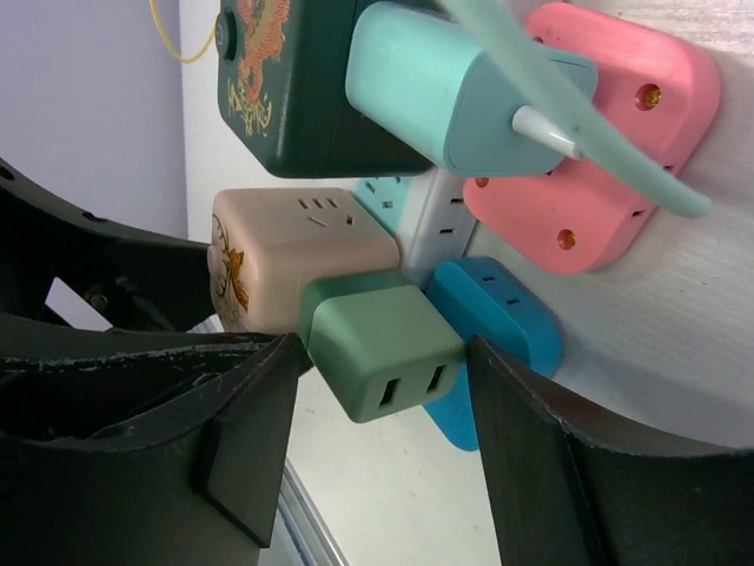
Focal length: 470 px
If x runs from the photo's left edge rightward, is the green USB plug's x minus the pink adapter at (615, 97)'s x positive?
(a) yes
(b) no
(b) no
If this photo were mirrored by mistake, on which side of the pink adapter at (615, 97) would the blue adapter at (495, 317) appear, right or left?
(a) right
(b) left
(a) right
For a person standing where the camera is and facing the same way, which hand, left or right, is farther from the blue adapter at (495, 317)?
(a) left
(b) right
(a) left
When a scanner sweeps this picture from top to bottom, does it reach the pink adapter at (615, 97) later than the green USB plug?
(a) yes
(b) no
(b) no
